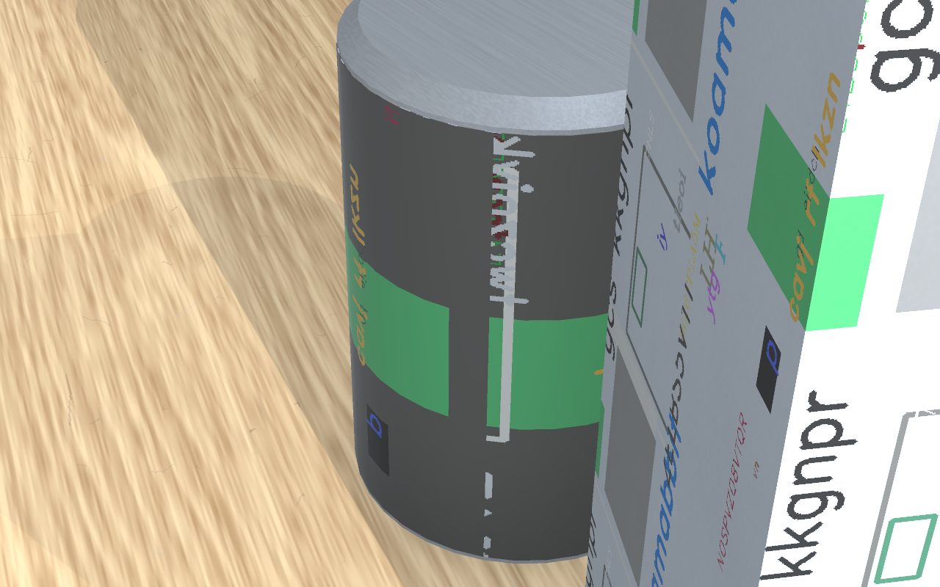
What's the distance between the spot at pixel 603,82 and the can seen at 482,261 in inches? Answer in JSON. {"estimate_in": 1.5}
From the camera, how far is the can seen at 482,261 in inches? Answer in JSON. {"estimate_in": 10.2}
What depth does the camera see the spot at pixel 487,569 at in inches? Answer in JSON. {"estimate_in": 12.1}
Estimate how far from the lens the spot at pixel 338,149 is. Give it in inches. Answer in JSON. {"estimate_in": 17.5}
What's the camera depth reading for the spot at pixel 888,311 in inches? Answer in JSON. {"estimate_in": 5.7}
